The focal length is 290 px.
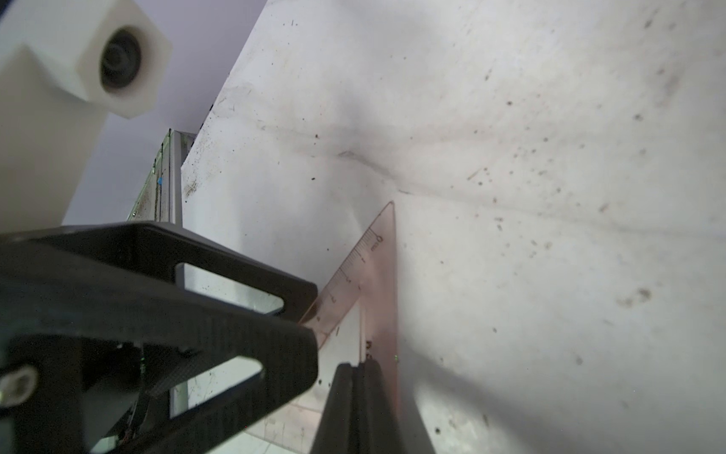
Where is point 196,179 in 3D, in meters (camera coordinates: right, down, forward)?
(-0.170, -0.045, 0.285)

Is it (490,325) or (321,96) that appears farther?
(321,96)

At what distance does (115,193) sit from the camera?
0.45 m

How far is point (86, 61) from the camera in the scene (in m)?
0.08

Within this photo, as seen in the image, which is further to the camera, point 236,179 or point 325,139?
point 236,179

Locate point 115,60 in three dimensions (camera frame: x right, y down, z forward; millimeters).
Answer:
(-81, -51, 89)

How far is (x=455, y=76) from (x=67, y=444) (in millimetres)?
150

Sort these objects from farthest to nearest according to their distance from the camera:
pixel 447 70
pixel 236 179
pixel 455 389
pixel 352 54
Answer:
1. pixel 236 179
2. pixel 352 54
3. pixel 447 70
4. pixel 455 389

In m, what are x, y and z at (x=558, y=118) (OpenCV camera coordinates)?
(0.054, -0.028, 0.080)

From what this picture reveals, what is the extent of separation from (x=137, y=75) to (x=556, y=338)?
0.15 m

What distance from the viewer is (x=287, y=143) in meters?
0.18

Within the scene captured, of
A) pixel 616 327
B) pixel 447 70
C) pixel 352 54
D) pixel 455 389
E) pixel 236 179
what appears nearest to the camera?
pixel 616 327

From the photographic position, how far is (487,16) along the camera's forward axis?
10.1cm

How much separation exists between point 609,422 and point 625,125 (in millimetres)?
63

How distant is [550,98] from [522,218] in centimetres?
3.4

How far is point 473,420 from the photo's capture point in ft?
0.27

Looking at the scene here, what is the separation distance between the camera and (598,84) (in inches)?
2.96

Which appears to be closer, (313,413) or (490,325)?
(490,325)

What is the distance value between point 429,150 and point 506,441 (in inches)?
3.30

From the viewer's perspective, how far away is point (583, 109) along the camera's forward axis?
0.08 meters

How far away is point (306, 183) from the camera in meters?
0.15

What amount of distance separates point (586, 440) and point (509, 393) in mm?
16

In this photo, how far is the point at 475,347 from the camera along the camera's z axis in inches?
3.29
